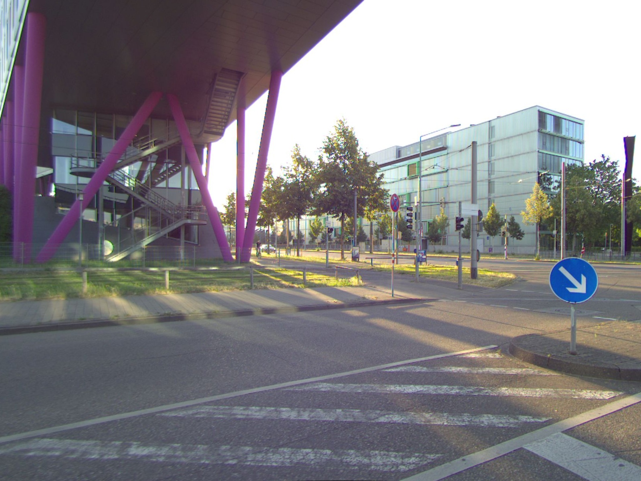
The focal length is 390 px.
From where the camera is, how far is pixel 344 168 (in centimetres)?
3929

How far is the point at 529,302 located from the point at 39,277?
18757 mm

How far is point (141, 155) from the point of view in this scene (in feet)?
100

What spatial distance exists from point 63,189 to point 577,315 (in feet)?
120

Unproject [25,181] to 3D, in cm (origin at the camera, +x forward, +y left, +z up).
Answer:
(2270, 1614, 309)

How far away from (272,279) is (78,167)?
1908cm

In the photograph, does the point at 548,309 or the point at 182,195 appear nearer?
the point at 548,309

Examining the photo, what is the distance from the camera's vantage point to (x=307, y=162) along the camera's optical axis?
1876 inches

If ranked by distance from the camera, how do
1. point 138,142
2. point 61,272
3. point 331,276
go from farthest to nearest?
point 138,142 → point 61,272 → point 331,276

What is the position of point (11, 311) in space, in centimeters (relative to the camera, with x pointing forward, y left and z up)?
(876, 653, -145)

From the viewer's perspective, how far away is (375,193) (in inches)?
1491

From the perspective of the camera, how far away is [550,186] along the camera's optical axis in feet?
219

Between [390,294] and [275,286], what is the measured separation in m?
3.97

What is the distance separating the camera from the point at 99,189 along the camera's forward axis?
29.4 m

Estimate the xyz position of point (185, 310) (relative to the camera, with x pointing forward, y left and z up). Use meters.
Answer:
(9.21, 3.07, -1.53)

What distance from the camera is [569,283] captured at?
511cm

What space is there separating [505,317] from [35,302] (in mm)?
10906

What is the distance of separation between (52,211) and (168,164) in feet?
31.5

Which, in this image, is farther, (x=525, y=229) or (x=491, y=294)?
(x=525, y=229)

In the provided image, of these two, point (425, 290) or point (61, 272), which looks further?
point (61, 272)

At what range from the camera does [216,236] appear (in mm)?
31175

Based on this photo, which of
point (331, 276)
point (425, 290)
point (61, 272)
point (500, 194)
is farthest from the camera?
point (500, 194)

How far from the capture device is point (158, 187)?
3453 centimetres
